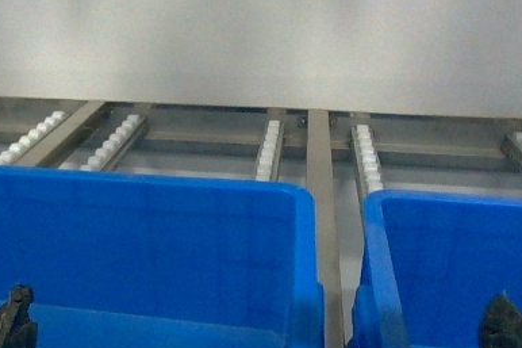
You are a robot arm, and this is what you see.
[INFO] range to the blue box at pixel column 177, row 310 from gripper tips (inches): 17.6
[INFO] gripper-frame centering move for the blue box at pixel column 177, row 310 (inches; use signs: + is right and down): (-1.7, 11.7)
